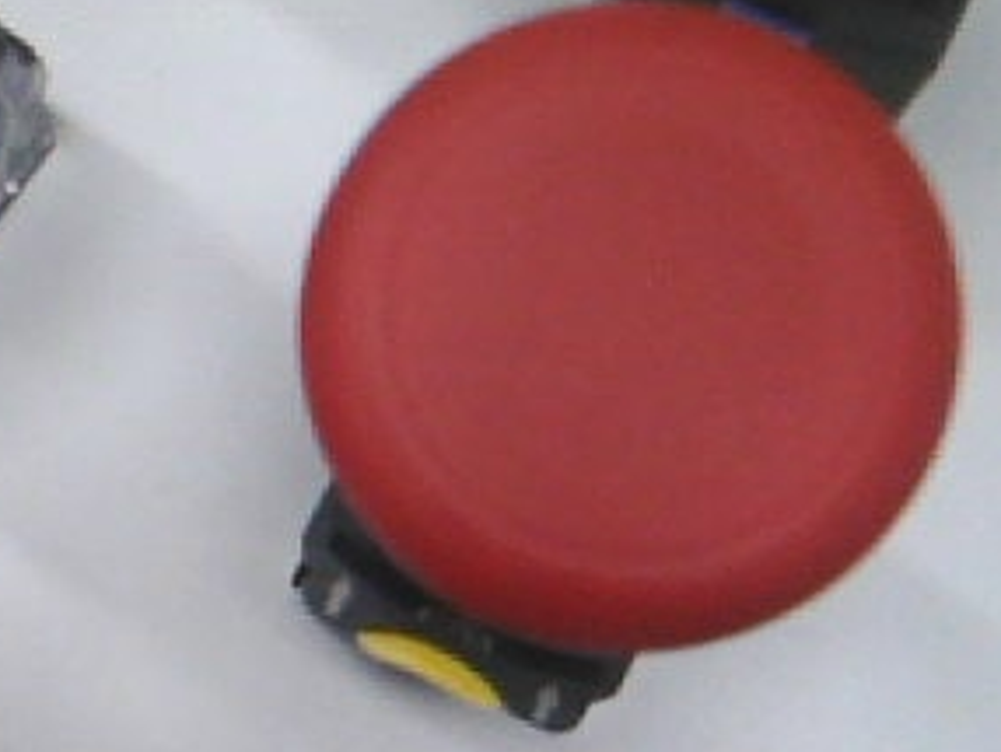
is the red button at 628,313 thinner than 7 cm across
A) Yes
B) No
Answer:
A
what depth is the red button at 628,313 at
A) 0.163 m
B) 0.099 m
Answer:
B
